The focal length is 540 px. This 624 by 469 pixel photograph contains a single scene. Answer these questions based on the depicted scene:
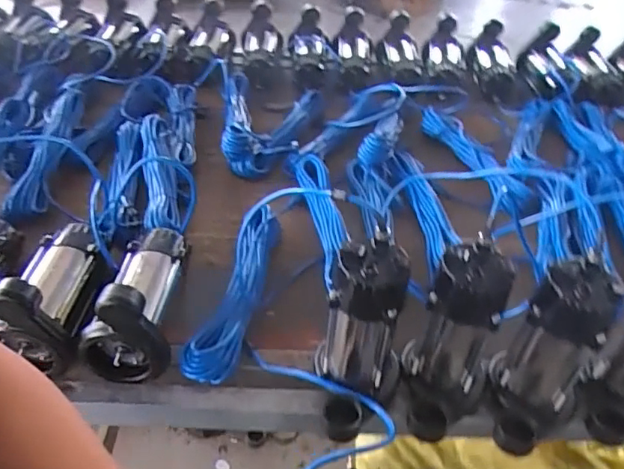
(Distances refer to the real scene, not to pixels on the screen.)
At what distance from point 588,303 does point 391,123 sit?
0.645 meters

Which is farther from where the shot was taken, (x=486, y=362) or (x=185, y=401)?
(x=486, y=362)

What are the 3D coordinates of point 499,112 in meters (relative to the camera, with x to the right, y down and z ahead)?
(0.511, -0.333, 1.464)

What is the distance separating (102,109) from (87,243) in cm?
54.4

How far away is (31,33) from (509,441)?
4.483 ft

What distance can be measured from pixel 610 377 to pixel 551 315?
0.181 metres

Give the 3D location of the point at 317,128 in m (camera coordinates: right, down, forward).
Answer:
(0.013, -0.247, 1.252)

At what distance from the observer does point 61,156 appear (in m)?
0.891

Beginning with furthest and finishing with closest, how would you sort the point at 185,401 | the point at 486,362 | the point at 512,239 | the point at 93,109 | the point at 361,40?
the point at 361,40
the point at 93,109
the point at 512,239
the point at 486,362
the point at 185,401

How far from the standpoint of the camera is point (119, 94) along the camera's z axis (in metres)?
1.270

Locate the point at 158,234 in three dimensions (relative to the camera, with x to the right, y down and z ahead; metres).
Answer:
(-0.249, -0.001, 0.871)

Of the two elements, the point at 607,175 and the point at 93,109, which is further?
the point at 93,109

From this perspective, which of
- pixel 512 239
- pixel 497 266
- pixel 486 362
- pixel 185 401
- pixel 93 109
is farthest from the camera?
pixel 93 109

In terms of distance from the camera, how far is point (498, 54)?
1432mm

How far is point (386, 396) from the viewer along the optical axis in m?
0.747

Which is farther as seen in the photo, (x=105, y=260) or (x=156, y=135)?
(x=156, y=135)

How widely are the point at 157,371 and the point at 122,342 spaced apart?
0.064 metres

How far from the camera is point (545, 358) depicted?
720 millimetres

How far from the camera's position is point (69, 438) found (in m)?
0.412

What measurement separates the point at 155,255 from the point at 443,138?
2.272ft

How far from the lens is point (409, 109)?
124.8 centimetres

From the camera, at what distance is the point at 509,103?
4.699ft

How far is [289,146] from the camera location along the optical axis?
111.0 centimetres
